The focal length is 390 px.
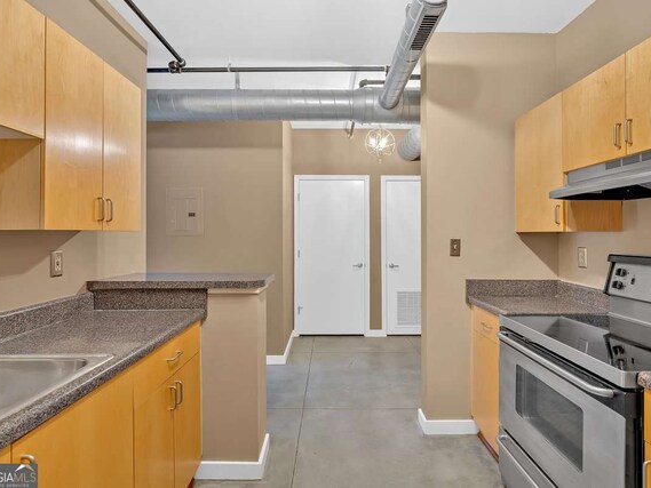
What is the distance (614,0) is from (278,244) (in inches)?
124

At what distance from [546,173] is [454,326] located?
3.64 ft

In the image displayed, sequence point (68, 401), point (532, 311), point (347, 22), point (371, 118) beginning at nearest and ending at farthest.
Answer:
point (68, 401) → point (532, 311) → point (347, 22) → point (371, 118)

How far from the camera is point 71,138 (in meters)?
1.52

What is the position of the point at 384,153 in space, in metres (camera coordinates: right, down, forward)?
(0.76, -1.15, 4.98)

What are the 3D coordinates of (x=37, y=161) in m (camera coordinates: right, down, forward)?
(-1.00, -0.29, 1.38)

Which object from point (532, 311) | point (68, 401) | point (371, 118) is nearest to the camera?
point (68, 401)

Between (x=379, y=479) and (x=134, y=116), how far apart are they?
2.34 metres

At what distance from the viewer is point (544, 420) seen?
1672 mm

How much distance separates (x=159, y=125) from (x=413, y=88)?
2554 mm

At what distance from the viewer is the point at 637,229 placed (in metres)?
1.97

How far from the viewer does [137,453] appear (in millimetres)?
1420

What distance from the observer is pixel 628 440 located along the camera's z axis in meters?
1.20

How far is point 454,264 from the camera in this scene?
2627 mm

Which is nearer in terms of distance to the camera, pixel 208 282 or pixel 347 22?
pixel 208 282

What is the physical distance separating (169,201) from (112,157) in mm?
2352

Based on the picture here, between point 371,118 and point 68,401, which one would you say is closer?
point 68,401

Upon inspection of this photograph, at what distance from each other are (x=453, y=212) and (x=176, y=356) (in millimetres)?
1890

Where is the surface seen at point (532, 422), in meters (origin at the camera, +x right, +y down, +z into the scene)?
(0.93, 0.80, 1.75)

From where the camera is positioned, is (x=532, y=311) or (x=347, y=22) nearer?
(x=532, y=311)

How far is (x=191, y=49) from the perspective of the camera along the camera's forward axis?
2.97 meters

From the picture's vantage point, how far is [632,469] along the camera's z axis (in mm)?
1185

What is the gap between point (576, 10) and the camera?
7.84ft
